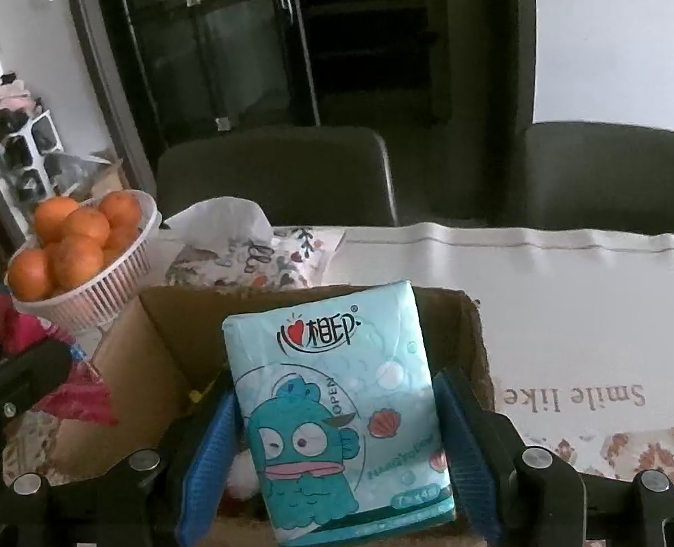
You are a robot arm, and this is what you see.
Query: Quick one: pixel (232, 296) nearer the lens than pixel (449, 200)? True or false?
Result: True
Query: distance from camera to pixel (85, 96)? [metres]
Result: 1.37
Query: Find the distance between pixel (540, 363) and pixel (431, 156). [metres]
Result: 1.31
